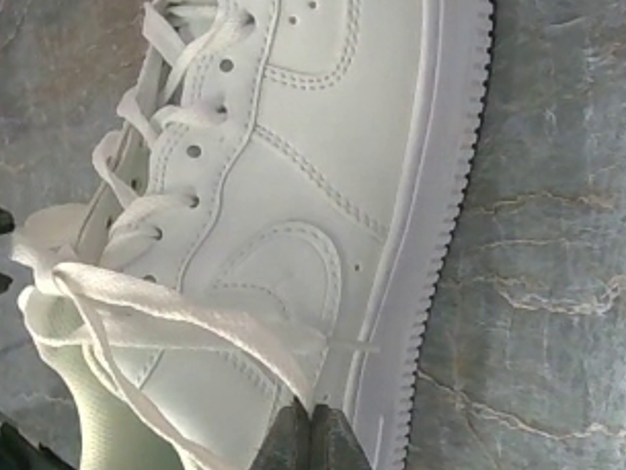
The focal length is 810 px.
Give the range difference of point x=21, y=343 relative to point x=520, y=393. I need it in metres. roughly 0.287 metres
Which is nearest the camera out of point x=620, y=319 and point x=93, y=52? point x=620, y=319
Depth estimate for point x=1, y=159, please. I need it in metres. roughly 0.528 metres
